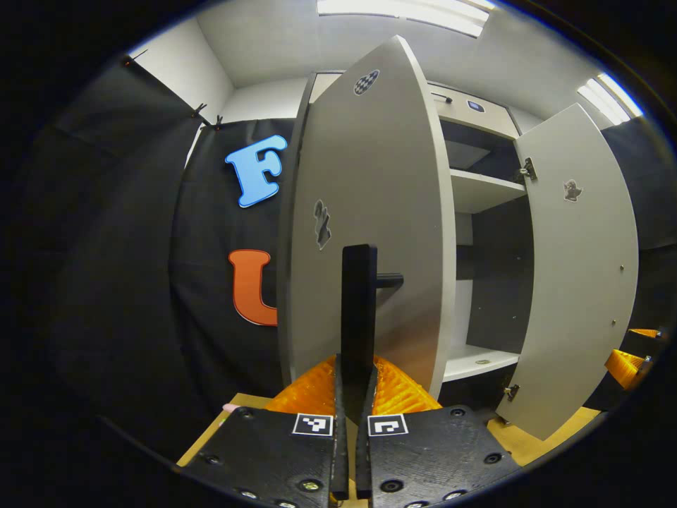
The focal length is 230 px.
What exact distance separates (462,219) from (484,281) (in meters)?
0.211

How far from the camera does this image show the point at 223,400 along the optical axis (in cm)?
57.4

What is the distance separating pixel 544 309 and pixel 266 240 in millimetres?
794

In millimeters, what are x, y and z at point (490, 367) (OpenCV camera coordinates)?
(290, 254, 312)

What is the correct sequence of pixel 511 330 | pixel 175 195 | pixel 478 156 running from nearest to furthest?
1. pixel 511 330
2. pixel 478 156
3. pixel 175 195

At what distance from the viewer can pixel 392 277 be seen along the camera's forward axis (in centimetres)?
13.7

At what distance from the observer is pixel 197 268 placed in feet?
2.114

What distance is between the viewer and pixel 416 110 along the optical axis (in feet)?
0.425

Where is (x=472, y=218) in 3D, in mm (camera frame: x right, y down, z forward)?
(385, -120, 565)

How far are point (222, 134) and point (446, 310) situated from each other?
3.454 ft

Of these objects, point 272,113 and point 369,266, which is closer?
point 369,266

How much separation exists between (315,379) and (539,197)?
0.474m

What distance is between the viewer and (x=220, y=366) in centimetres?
60.4

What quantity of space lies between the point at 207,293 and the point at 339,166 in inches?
25.84

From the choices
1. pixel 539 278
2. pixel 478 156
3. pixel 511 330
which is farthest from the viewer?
pixel 478 156

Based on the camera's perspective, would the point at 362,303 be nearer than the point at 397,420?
No

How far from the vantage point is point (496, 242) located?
45.4 centimetres

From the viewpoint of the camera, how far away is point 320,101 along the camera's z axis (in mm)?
291

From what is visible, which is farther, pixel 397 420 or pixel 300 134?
pixel 300 134

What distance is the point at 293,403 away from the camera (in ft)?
0.262

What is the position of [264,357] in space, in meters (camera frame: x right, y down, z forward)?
(-0.257, 0.389, 0.656)

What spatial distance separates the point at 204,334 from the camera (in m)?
0.611

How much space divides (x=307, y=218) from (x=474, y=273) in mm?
522
